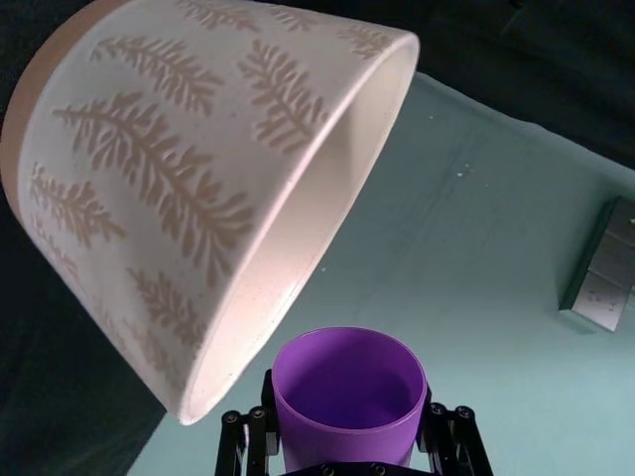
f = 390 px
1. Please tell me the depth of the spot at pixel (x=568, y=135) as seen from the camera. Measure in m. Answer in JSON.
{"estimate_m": 0.786}
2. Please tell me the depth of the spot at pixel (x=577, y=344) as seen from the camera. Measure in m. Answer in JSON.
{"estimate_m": 0.732}
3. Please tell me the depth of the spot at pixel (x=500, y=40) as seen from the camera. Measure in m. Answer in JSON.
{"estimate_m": 0.744}
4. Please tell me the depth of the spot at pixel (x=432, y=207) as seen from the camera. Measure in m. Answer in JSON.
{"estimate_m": 0.791}
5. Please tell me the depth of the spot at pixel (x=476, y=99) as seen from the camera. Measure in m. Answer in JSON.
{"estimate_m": 0.804}
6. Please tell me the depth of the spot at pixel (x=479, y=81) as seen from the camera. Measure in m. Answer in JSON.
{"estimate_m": 0.782}
